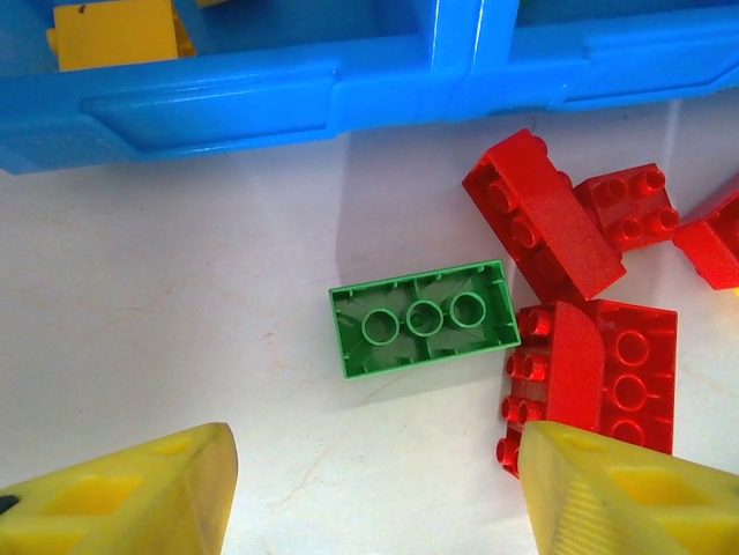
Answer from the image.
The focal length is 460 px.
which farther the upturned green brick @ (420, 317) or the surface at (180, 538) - The upturned green brick @ (420, 317).
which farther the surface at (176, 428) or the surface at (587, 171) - The surface at (587, 171).
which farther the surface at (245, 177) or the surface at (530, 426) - The surface at (245, 177).
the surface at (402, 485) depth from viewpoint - 17.1 centimeters.
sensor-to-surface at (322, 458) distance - 17.0 centimeters.
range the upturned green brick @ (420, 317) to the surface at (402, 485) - 6.5 centimeters.
